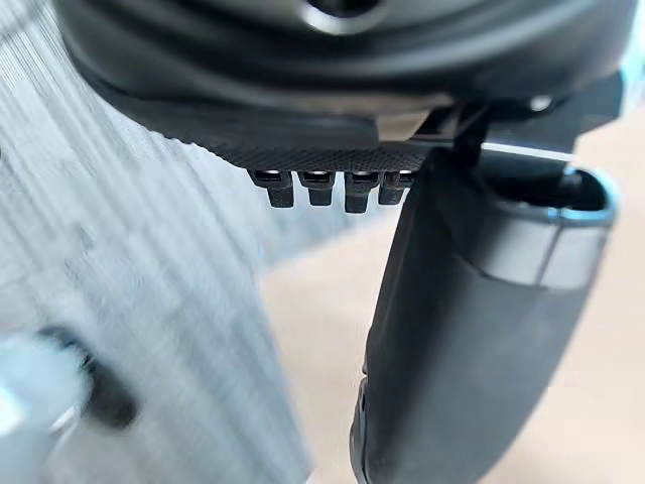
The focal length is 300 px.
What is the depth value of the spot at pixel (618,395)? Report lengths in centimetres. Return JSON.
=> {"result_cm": 17.6}
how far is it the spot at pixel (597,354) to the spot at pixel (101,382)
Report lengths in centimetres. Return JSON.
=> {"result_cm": 61.9}
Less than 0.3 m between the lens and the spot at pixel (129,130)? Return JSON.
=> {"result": false}
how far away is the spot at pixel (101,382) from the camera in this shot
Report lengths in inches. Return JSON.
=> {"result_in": 18.5}
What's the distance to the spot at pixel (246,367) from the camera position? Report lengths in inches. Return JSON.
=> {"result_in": 23.8}
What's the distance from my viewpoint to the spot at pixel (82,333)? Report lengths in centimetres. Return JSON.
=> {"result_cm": 47.2}
